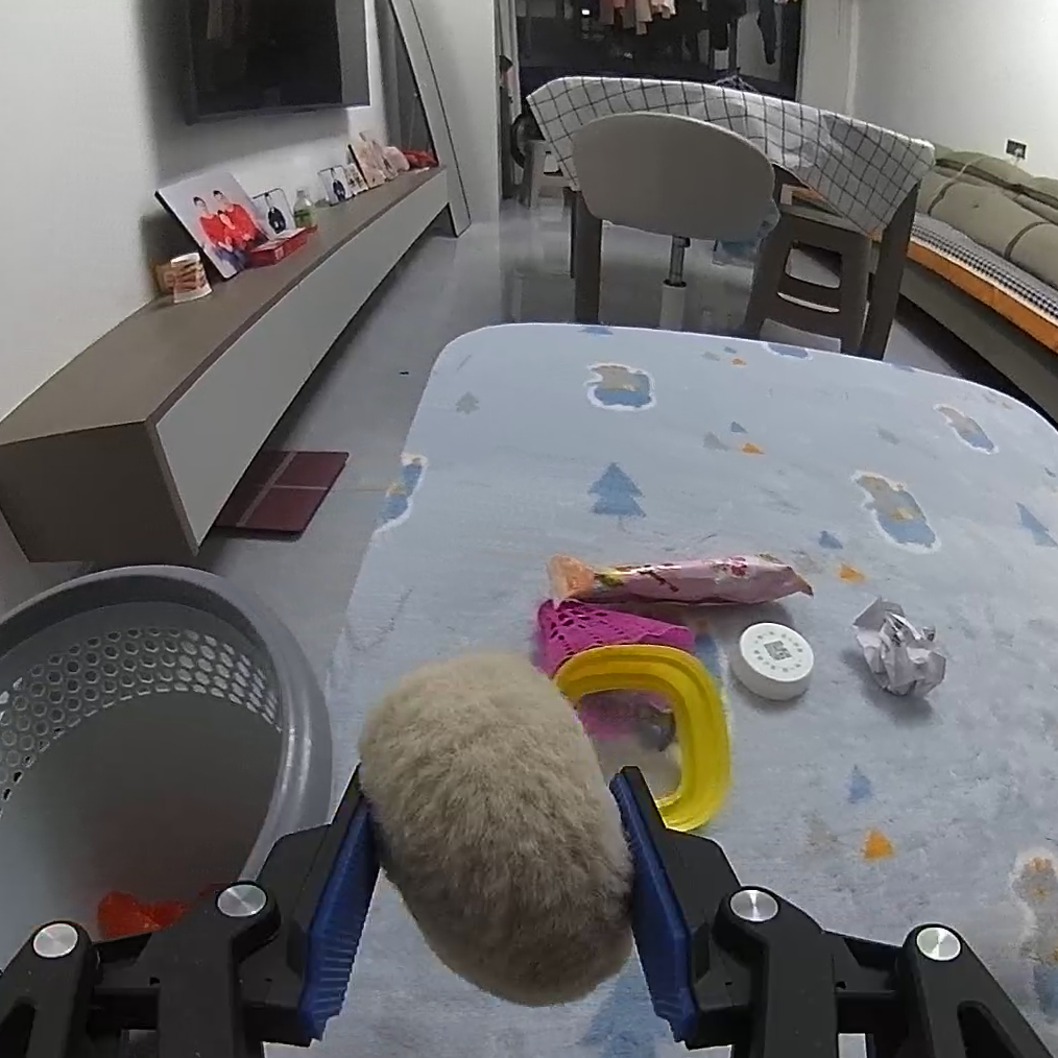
* **the fuzzy beige toy - width:** 38 mm
* **which farther the grey basket vs the pink snack packet:** the grey basket
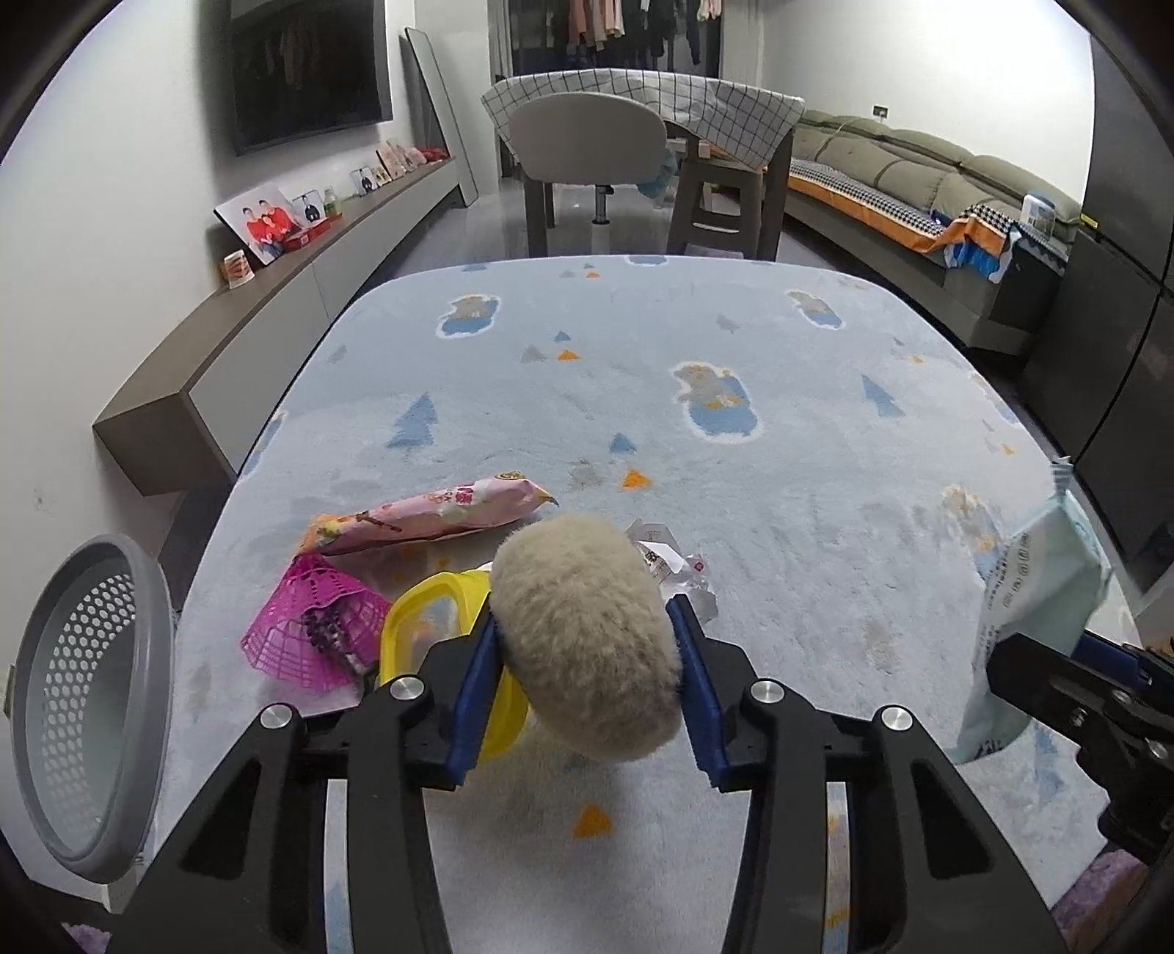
* **which farther the fuzzy beige toy vs the pink snack packet:** the pink snack packet
